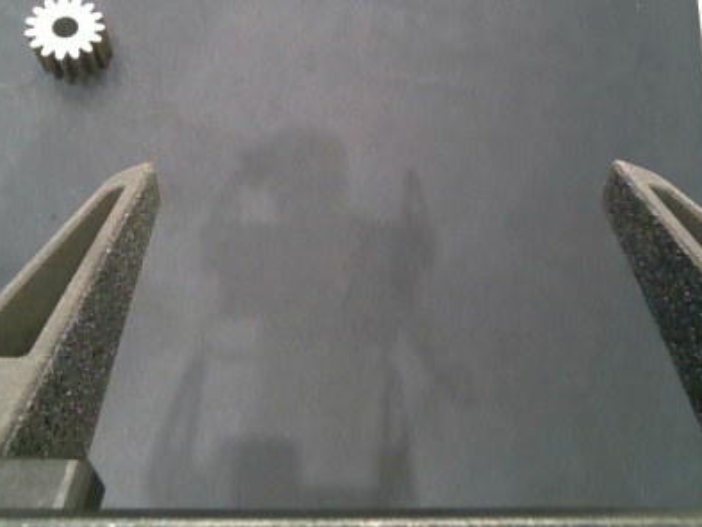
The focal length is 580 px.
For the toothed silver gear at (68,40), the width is 41 mm.
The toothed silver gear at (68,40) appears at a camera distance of 323 mm.
